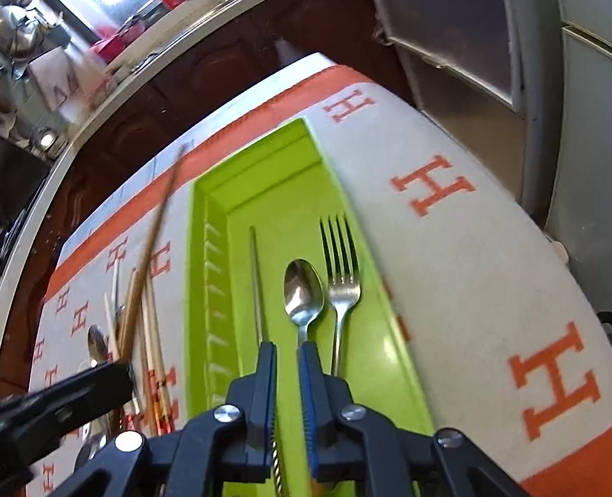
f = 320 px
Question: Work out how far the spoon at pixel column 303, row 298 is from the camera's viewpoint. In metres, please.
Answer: 0.193 m

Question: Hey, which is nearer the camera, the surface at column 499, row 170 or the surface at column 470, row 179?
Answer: The surface at column 470, row 179

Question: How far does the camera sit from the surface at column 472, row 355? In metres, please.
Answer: 0.142 m

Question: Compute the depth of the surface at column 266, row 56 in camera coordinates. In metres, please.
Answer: 0.857 m

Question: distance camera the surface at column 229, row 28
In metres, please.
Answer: 0.762 m

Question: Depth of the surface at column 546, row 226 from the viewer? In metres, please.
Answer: 0.605 m

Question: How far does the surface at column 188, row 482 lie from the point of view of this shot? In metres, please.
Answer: 0.050 m

